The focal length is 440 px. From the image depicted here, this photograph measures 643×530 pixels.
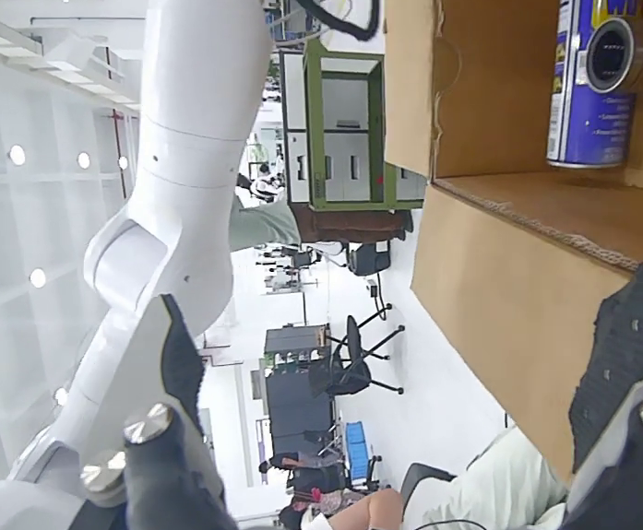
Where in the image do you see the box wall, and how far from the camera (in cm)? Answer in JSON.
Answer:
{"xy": [534, 264], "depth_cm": 25.6}

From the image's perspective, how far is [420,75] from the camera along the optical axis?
44.7cm

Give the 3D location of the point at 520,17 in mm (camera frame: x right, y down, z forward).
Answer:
(194, -250, 409)

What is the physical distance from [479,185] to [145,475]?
14.86 inches

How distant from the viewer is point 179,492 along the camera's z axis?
7.3 centimetres

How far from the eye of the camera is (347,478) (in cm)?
429.7

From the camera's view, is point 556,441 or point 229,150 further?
point 229,150

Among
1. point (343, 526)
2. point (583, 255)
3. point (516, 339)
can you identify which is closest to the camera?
point (583, 255)

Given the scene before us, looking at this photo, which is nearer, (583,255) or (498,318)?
(583,255)

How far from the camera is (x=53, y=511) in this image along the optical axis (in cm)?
36.1

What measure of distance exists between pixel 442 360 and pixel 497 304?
2410 millimetres

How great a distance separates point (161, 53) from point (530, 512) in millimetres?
973

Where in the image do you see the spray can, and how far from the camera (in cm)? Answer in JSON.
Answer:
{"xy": [592, 129], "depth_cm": 33.8}

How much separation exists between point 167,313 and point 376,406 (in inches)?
173.04

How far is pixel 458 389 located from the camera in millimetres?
2343

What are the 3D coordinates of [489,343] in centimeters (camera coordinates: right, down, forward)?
(12.1, 5.9, 30.8)

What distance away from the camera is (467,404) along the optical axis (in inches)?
88.67

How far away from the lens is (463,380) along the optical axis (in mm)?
2287

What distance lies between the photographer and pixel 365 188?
214.9 centimetres
